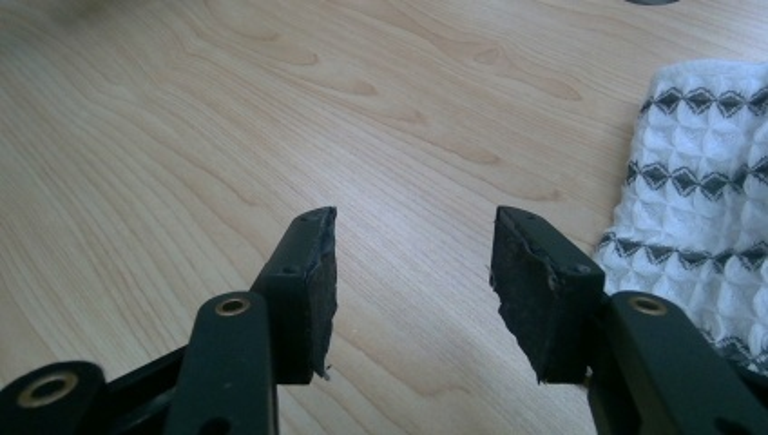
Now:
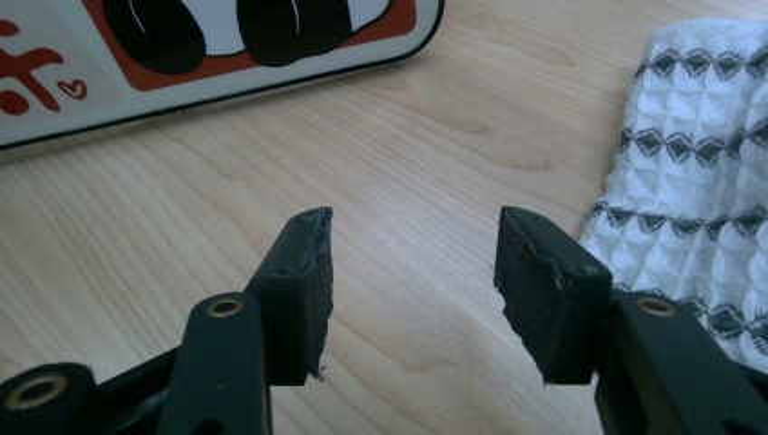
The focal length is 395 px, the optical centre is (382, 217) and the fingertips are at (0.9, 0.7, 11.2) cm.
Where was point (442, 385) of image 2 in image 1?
[454, 410]
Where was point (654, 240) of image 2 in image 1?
[662, 271]
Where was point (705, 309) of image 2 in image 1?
[712, 341]
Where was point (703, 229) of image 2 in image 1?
[710, 261]
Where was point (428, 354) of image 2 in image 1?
[440, 379]
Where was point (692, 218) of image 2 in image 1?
[699, 250]
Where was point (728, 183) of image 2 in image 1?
[733, 217]
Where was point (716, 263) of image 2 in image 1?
[722, 296]
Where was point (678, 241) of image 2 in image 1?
[685, 274]
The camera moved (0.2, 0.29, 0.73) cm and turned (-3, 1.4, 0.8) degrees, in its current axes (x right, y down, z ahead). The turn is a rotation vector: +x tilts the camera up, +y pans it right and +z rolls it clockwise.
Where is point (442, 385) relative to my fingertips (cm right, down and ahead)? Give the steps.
Same point in image 1: (454, 410)
Lens distortion: small
With the camera's turn undone = (454, 410) rotated by (3, -1.4, -0.8) degrees = (445, 383)
Disparity in x = 445 - 442 = 3 px, too small to triangulate
Estimated depth ≈ 14.7 cm
Right of the camera = (x - centre x) × depth / focal length = (442 - 382) × 14.7 / 395 = 2.2 cm
Down from the camera = (y - centre y) × depth / focal length = (385 - 217) × 14.7 / 395 = 6.3 cm
From the fingertips = (right, down, depth) - fingertips = (2.2, 6.3, 14.7) - (0.9, 0.7, 11.2) = (1.3, 5.6, 3.5) cm
Would closing now pinch that exact spot? no
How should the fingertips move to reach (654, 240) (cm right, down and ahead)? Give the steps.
Same point in image 1: (662, 271)
Lens distortion: small
With the camera's turn undone = (662, 271) rotated by (3, -1.4, -0.8) degrees = (647, 246)
Disparity in x = 647 - 654 = -7 px, too small to triangulate
Estimated depth ≈ 14.2 cm
Right of the camera = (x - centre x) × depth / focal length = (654 - 382) × 14.2 / 395 = 9.8 cm
Down from the camera = (y - centre y) × depth / focal length = (240 - 217) × 14.2 / 395 = 0.8 cm
From the fingertips = (right, down, depth) - fingertips = (9.8, 0.8, 14.2) - (0.9, 0.7, 11.2) = (8.9, 0.1, 3.0) cm
Would closing now pinch that exact spot? no
